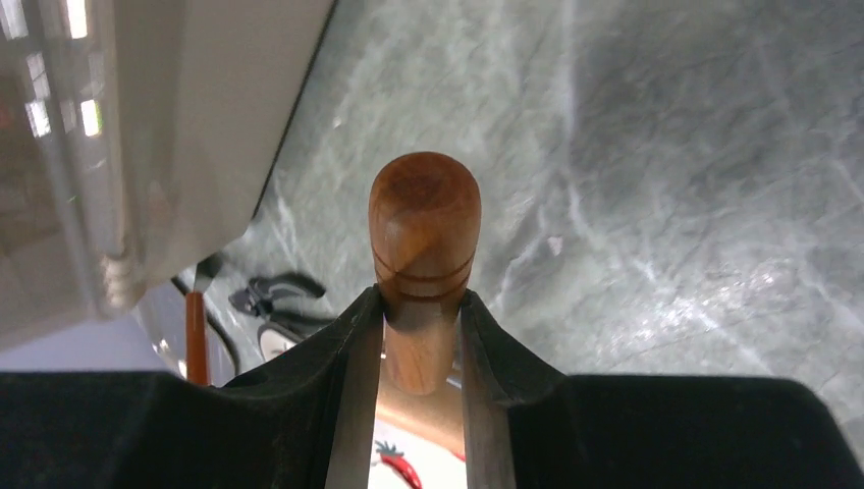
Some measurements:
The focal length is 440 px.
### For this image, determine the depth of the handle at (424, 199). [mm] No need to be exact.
The depth is 103 millimeters.

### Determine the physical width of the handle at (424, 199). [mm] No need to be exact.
Around 25 millimeters across.

